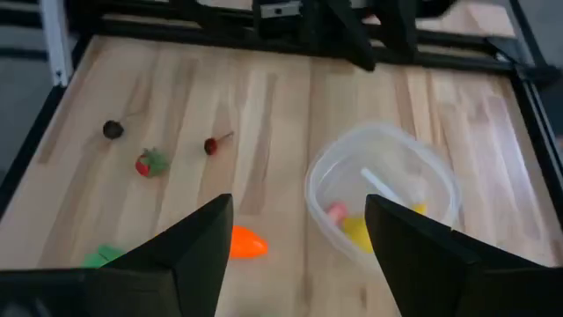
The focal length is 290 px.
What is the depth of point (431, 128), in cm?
43.8
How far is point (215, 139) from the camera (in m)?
0.407
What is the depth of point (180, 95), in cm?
43.4
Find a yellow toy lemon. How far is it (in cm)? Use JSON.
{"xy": [354, 228], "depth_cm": 32.4}
